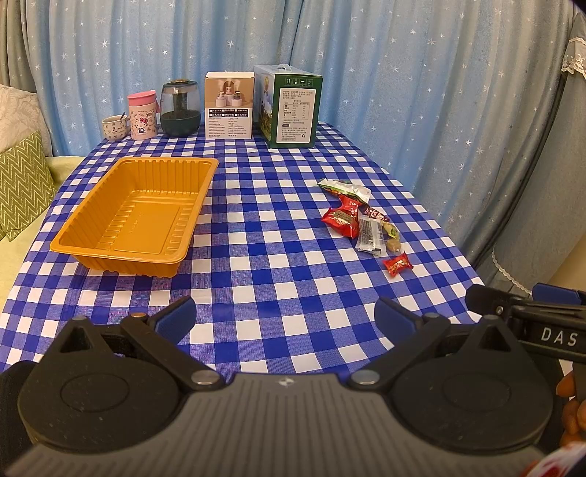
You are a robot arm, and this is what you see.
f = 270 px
Prompt: Is pixel <298, 83> further away from the camera than pixel <274, 245>? Yes or no?
Response: Yes.

Prompt: Is pixel <281, 216> further away from the camera than pixel <263, 293>? Yes or no?
Response: Yes.

Prompt: Is pixel <337, 367> further away from the camera than pixel <115, 284>? Yes or no?
Response: No.

Prompt: Quick one: depth of pixel <304, 42>?
Response: 31.2 in.

Prompt: Could you tell me how far apart pixel <263, 293> and pixel <281, 216> really are?
Response: 6.9 in.

Prompt: How far apart are pixel <337, 367> and pixel <298, 83> in real space, point to point?
Response: 24.4 in.

